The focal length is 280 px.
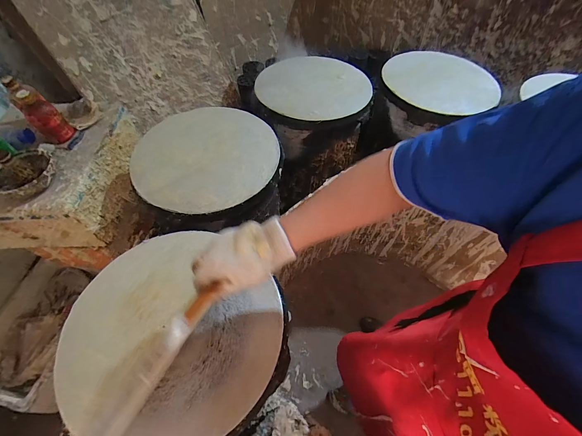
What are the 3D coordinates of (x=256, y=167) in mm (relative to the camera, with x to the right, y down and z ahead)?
(-92, -133, 731)

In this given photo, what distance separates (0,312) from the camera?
3.691 ft

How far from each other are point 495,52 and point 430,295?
4.017 feet

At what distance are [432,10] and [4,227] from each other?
75.14 inches

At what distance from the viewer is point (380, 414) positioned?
1.901ft

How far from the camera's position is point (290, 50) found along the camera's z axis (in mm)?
1040

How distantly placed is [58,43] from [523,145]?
4.952 ft

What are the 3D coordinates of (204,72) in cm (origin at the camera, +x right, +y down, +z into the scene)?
(-42.0, -71.2, 135.3)

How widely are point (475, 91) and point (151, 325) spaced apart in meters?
1.173

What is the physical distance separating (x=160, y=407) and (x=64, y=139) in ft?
2.511

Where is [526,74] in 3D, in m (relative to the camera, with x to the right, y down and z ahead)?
(1.092, -0.666, 1.288)

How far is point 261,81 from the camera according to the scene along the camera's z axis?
934 millimetres

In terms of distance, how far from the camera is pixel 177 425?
1.399 feet

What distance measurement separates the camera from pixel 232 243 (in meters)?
0.354

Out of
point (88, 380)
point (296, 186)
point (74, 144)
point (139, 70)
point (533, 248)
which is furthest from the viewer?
point (139, 70)

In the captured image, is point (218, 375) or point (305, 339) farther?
point (305, 339)

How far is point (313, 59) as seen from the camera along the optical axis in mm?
1038

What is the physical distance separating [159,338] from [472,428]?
45.8 cm

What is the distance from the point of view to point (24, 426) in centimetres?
117.2

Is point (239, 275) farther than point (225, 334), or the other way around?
point (225, 334)

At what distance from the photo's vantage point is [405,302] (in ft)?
4.543

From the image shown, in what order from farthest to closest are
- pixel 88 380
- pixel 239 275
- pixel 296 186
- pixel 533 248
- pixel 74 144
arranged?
pixel 296 186, pixel 74 144, pixel 88 380, pixel 239 275, pixel 533 248

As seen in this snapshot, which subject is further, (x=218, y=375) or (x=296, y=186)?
(x=296, y=186)
